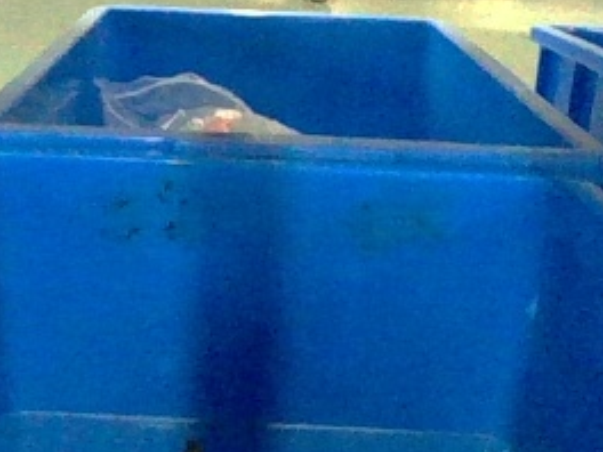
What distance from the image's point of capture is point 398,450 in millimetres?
508

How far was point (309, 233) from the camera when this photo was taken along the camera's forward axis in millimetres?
480

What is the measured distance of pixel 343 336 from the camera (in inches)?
19.75

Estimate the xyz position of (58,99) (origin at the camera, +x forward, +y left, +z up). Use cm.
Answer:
(64.3, 17.3, 9.0)

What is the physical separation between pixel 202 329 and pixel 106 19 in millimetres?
465

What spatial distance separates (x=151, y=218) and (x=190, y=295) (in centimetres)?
4.9

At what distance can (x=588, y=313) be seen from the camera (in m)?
0.43

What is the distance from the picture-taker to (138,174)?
462 millimetres

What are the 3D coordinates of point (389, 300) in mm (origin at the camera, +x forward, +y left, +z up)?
(495, -46, -40)

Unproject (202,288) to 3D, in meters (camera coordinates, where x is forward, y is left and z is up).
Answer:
(0.487, 0.053, -0.034)

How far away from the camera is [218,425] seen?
1.683 feet

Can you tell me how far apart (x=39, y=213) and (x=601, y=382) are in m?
0.28

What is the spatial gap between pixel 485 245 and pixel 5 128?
257 mm

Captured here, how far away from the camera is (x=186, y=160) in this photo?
464 millimetres

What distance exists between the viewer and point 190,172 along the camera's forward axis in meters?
0.46

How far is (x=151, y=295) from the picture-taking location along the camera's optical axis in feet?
1.60
